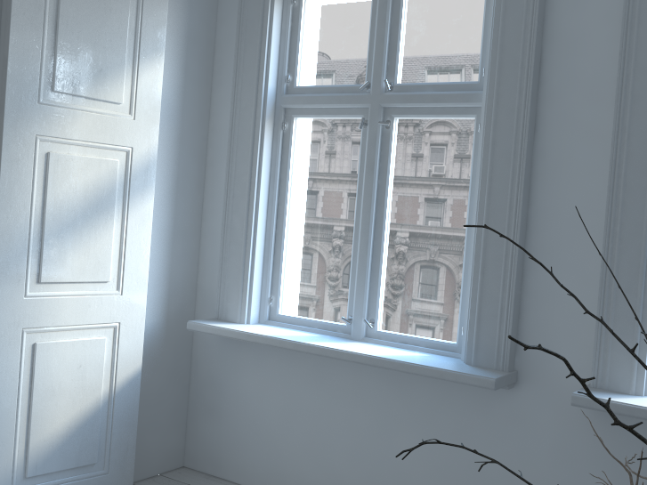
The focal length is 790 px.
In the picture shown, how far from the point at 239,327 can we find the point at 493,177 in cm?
129

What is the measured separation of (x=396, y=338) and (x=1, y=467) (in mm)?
1593

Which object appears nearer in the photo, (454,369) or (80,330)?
(454,369)

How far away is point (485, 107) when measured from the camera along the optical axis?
2992mm

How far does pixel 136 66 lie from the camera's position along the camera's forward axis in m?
3.20

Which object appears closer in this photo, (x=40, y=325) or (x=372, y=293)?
(x=40, y=325)

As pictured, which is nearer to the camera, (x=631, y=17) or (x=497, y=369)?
(x=631, y=17)

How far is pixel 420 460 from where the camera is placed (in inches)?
125

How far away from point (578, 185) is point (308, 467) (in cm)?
167

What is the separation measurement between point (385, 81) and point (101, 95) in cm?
115

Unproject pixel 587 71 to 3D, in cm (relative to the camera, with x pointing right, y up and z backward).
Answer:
(95, 62, -282)

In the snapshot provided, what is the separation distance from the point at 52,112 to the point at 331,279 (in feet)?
4.45

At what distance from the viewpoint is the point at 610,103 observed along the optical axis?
278 cm

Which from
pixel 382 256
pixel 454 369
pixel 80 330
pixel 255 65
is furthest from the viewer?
pixel 255 65

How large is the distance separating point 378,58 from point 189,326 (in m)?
1.44

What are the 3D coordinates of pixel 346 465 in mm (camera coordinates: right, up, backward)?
(98, -947, -3360)

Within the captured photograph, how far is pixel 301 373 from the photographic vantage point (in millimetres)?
3492

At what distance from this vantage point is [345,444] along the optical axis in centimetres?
336

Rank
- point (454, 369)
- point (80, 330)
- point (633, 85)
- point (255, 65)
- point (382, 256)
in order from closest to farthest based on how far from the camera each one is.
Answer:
1. point (633, 85)
2. point (454, 369)
3. point (80, 330)
4. point (382, 256)
5. point (255, 65)

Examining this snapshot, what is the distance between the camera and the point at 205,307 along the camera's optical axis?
150 inches

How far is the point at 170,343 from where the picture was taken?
12.2 ft

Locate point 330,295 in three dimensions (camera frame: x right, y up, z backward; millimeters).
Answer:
(32, -237, -3508)

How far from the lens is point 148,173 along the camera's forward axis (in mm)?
3285
